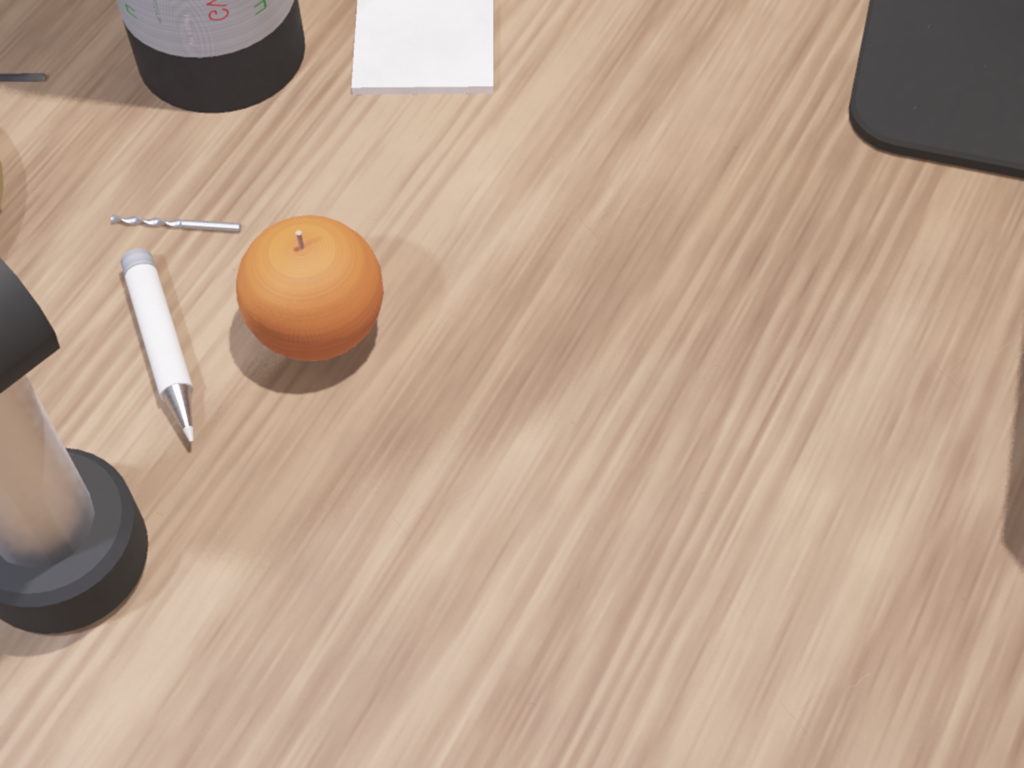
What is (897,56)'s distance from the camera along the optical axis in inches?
29.80

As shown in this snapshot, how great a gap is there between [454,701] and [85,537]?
0.525ft

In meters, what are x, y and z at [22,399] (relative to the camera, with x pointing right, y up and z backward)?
(-0.168, -0.005, -0.509)

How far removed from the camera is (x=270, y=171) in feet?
2.403

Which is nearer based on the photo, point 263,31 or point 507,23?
point 263,31

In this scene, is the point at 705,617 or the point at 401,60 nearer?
the point at 705,617

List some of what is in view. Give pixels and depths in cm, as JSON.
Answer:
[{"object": "marker", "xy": [159, 336], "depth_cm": 66.3}]

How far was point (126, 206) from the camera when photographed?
721 mm

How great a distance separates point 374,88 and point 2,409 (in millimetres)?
319

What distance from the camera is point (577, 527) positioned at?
628 millimetres

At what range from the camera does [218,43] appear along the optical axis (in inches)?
28.08

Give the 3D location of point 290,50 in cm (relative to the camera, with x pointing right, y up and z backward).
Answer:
(-11.2, 16.9, -75.1)

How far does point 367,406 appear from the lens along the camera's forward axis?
66.0cm

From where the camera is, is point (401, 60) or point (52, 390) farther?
point (401, 60)

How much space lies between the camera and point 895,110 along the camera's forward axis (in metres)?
0.738

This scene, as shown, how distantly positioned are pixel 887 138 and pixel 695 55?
0.365 ft

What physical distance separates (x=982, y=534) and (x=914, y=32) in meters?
0.283

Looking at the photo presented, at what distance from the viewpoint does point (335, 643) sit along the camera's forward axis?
0.601 meters
